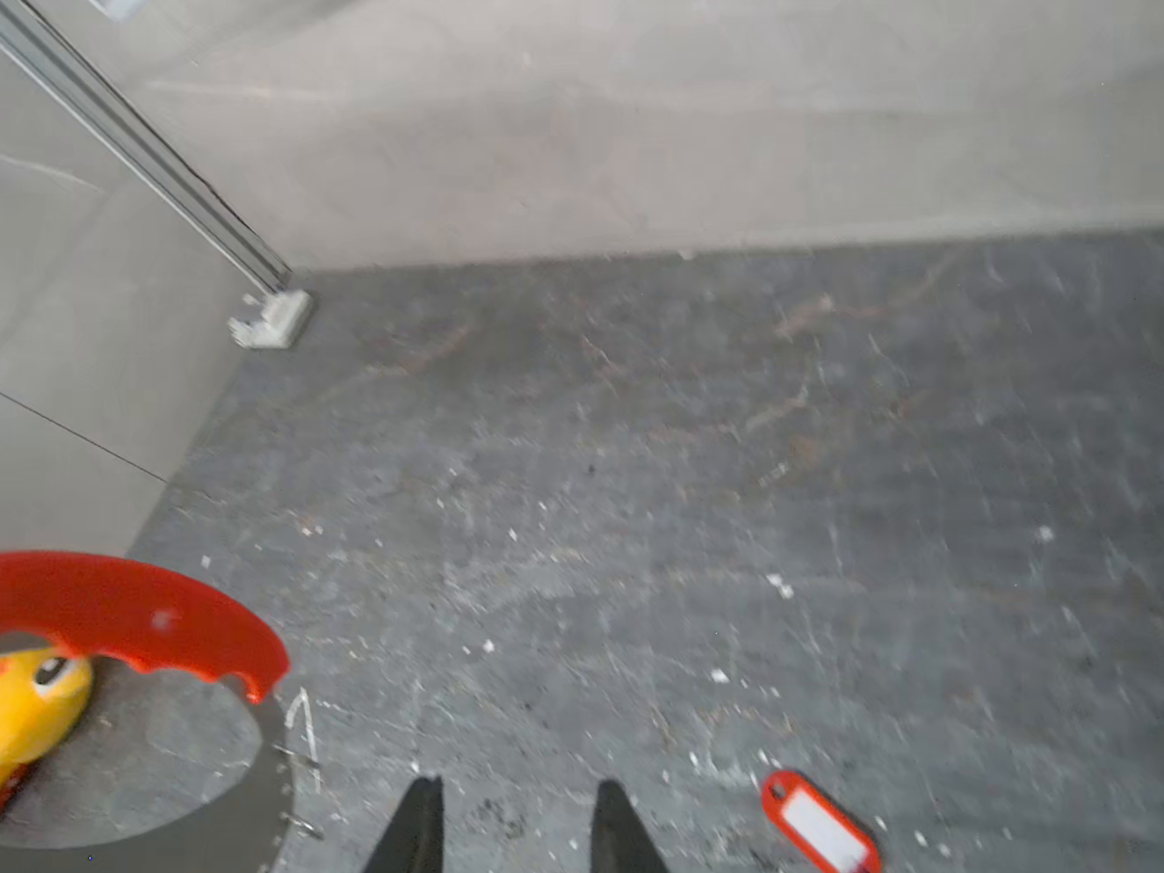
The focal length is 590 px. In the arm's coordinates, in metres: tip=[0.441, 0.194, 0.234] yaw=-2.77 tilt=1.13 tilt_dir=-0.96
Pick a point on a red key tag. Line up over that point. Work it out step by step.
Red key tag: pixel (823, 831)
Going straight down, the gripper lands at: (739, 865)
Offset right in the image ≈ 0.037 m
Offset up in the image ≈ 0.009 m
Image right, in the arm's axes = (cos(yaw), sin(yaw)) = (cos(-2.77), sin(-2.77)) = (-0.932, -0.363)
Image up, in the arm's axes = (-sin(yaw), cos(yaw)) = (0.363, -0.932)
Move = offset right * image right + offset up * image up = 0.037 * (-0.932, -0.363) + 0.009 * (0.363, -0.932) = (-0.031, -0.022) m
Target = tip + move = (0.441, 0.194) + (-0.031, -0.022) = (0.410, 0.172) m
Length of the move = sqrt((-0.031)^2 + (-0.022)^2) = 0.038 m
Lined up to begin with (within 0.02 m)? 0.038 >= 0.02, so no
